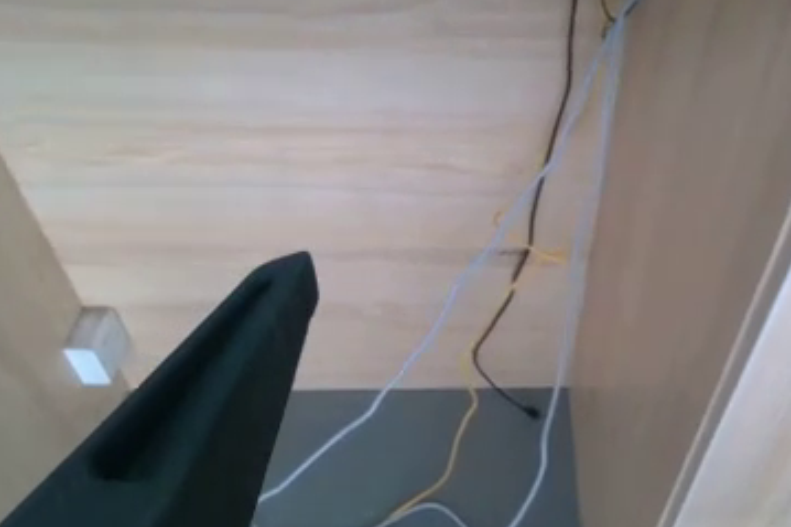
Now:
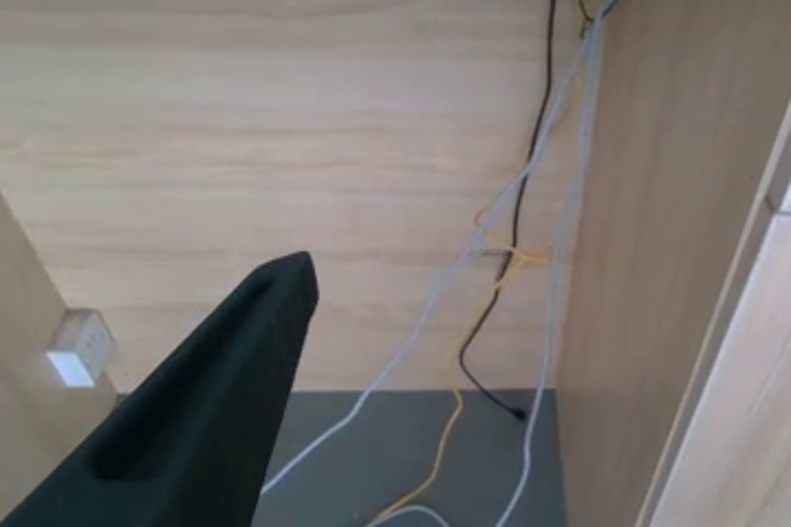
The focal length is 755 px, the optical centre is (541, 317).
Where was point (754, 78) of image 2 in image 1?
out of view
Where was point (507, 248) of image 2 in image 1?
[524, 246]
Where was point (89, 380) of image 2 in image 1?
[105, 377]
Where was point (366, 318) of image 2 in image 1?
[381, 316]
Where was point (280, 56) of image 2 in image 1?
[302, 54]
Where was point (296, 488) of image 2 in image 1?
[313, 485]
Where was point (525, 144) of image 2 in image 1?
[544, 142]
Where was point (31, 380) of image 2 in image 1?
[49, 377]
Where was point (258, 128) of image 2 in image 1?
[278, 127]
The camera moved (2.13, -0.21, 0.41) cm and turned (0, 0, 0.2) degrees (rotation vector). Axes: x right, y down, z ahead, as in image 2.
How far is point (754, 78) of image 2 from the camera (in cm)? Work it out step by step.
Match in image 1: out of view, so can't triangulate
Depth ~ 38.5 cm
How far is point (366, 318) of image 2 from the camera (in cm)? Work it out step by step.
Match in image 1: (381, 316)
Lens distortion: small
Without the rotation = (381, 316) rotated by (0, 0, -0.2) degrees = (381, 317)
Shift in x = 381 - 366 = 15 px
Pixels from centre = 381 - 541 = -160 px
Depth = (focal length * move right - pixels from centre * move ahead) / shift = (755 * 2.13 - (-160) * 0.41) / 15 = (1608.15 - (-65.6)) / 15 = 1673.75 / 15 = 111.6 cm
